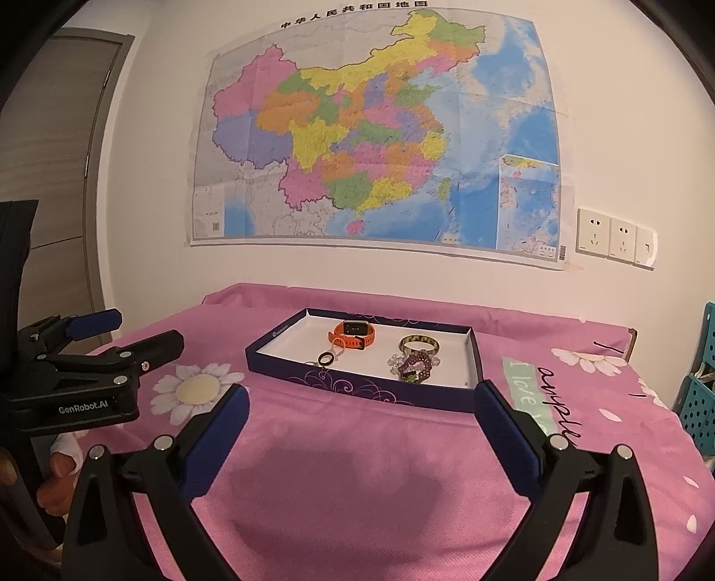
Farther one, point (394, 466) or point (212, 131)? point (212, 131)
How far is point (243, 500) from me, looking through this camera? approximately 16 cm
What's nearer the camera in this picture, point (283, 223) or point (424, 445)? point (424, 445)
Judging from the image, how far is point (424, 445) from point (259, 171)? approximately 63 cm
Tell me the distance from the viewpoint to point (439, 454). approximately 22 cm
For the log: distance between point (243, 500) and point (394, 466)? approximately 13 cm
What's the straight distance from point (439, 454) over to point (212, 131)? approximately 85 cm
